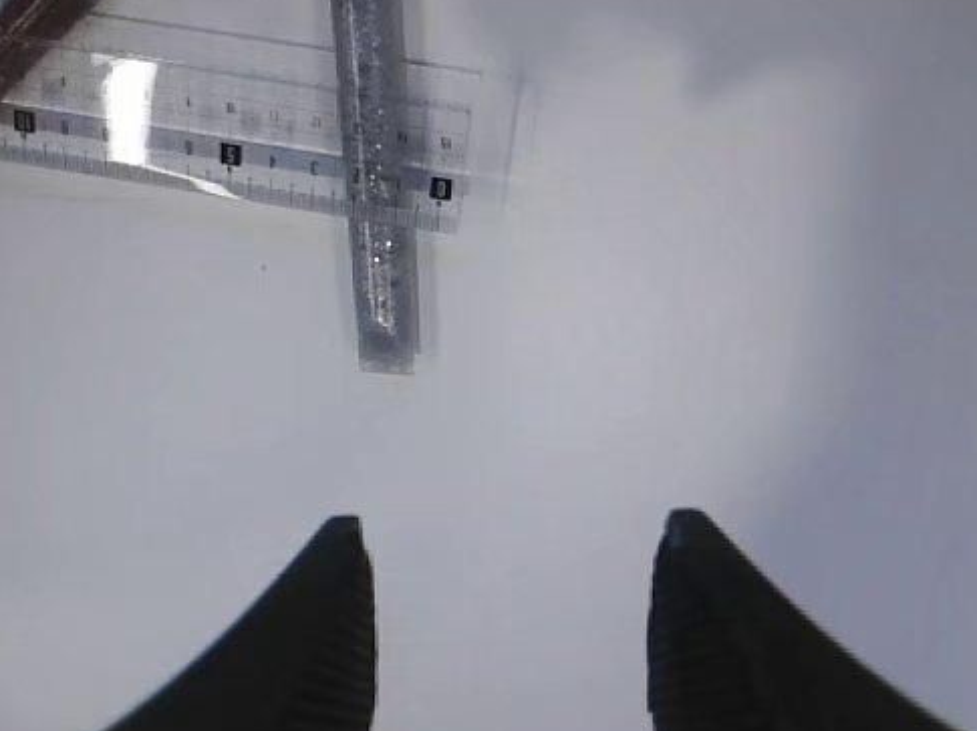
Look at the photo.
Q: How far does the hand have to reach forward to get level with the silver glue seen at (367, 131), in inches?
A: Approximately 5.0 in.
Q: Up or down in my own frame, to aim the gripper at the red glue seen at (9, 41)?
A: In the end effector's frame, pointing straight at the red glue seen at (9, 41) requires the gripper to move up.
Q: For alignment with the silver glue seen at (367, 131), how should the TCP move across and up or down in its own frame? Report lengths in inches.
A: The gripper should go 1.2 in to the left and 0.9 in up.
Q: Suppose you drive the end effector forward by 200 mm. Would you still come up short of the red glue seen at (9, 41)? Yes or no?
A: no
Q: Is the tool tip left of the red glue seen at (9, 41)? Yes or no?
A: no
